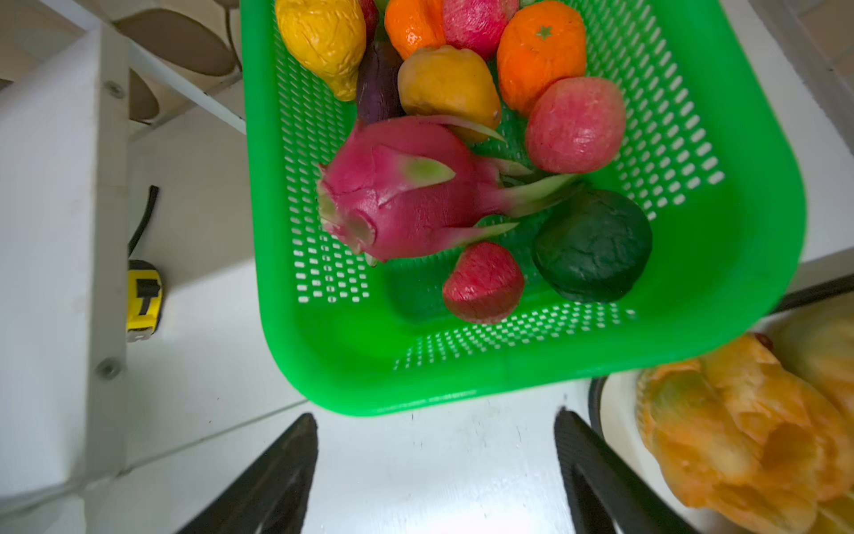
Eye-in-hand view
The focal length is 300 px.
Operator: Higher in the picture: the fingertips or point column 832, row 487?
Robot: The fingertips.
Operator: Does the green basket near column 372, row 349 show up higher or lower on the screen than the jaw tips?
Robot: Higher.
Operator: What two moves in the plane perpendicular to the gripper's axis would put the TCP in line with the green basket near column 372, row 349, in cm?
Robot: 4.2 cm left, then 5.3 cm down.
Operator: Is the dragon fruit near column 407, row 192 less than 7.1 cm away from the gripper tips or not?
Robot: No
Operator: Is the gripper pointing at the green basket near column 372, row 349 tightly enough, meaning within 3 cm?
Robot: No
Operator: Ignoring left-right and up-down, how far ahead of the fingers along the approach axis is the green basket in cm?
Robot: 9.2 cm forward.
